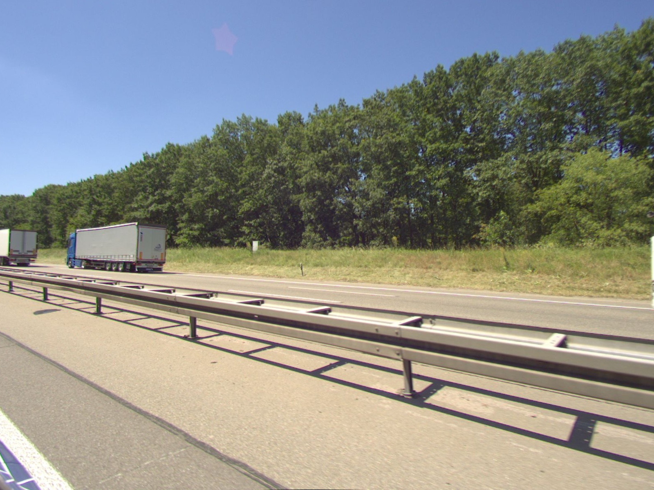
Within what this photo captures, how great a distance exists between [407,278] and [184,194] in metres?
49.0

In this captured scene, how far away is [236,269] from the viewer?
37.3 metres

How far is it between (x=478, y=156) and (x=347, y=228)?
17213 millimetres

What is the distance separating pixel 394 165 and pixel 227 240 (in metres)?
30.4

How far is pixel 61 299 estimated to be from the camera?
41.1ft

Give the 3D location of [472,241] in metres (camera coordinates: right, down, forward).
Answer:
(13.78, -0.35, 39.20)

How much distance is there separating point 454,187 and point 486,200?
35.3 ft

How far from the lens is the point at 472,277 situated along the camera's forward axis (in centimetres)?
2366

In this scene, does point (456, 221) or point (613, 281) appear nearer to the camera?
point (613, 281)

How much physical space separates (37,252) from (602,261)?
4973 cm

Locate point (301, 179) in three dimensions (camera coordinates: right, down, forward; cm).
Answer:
(-353, -860, 5446)

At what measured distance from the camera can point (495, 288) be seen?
2186 cm

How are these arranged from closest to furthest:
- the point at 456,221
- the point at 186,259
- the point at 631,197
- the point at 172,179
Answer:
the point at 631,197 < the point at 456,221 < the point at 186,259 < the point at 172,179

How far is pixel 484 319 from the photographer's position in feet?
33.8

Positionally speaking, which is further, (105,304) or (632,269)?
(632,269)

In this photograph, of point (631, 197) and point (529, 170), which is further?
point (529, 170)

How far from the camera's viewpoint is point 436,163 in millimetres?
41456

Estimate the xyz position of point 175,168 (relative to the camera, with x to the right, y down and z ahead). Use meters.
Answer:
(-26.82, -13.22, 71.43)

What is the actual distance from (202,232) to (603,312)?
64110mm

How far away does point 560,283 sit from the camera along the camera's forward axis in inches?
821

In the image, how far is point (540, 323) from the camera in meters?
9.79

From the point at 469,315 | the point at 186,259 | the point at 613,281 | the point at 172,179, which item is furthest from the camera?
the point at 172,179

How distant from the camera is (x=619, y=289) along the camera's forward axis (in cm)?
1913
